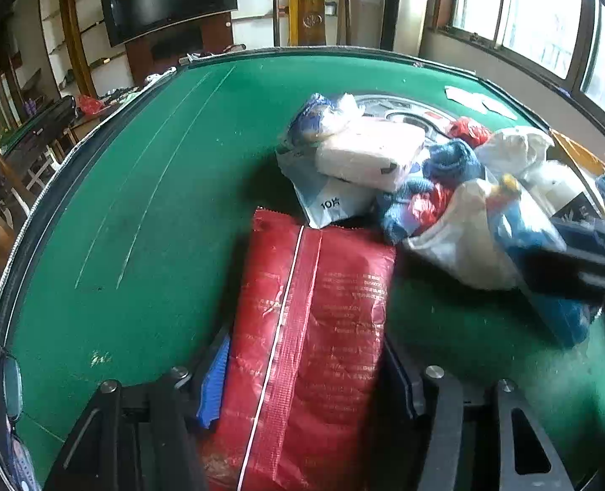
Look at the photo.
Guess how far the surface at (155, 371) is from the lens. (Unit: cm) 10.8
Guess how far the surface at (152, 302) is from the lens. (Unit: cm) 13.2
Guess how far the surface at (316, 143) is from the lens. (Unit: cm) 15.0
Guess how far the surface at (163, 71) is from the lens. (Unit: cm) 176.4
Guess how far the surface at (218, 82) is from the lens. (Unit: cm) 37.1
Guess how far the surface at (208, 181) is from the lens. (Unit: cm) 19.7
